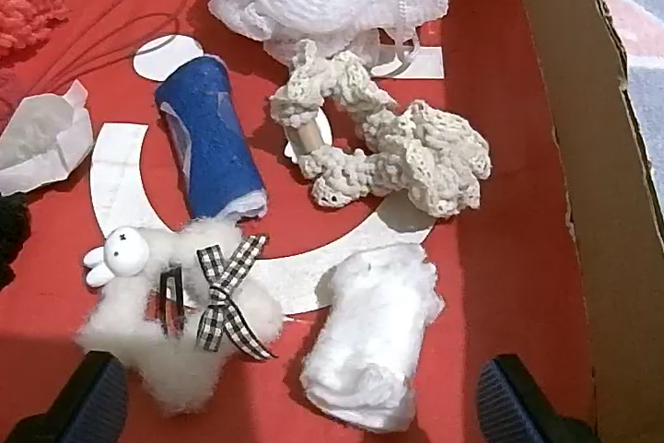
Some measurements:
Query: If the blue roll rolls and bumps the white wad, does the white wad get pushed right or left as the camera sees it?
Result: right
Query: To push the blue roll away from the white wad, which side of the blue roll does my hand go on, right or left, from the camera's view?
Result: right
Query: In OpenGL-style texture coordinates with v = 0 at the bottom of the image, which has the greater v, the fluffy white toy or the blue roll?
Result: the blue roll
